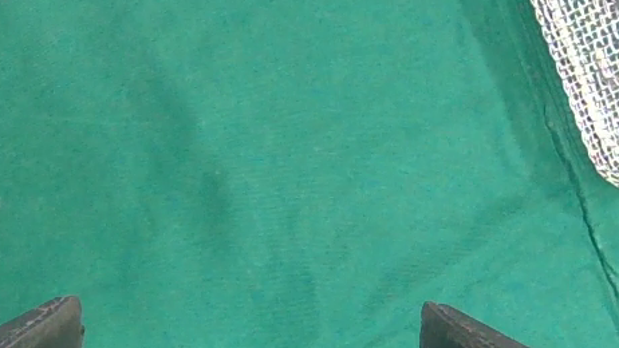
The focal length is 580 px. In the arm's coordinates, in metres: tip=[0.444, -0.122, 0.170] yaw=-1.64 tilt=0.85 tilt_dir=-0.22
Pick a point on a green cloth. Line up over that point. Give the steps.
Green cloth: pixel (205, 121)
Spot straight below the gripper: (204, 267)
Offset right in the picture ≈ 0.000 m
Offset up in the picture ≈ 0.073 m
Picture right, in the arm's axes = (cos(yaw), sin(yaw)) = (cos(-1.64), sin(-1.64)) = (-0.069, -0.998)
Picture up, in the arm's axes = (-sin(yaw), cos(yaw)) = (0.998, -0.069)
Move = offset right · picture right + offset up · picture up = 0.000 · (-0.069, -0.998) + 0.073 · (0.998, -0.069) = (0.073, -0.005) m
Goal = tip + move = (0.444, -0.122) + (0.073, -0.005) = (0.517, -0.127) m
Distance to move = √(0.073² + (-0.005)²) = 0.073 m
Lined up already (within 0.02 m)? 0.073 ≥ 0.02, so no
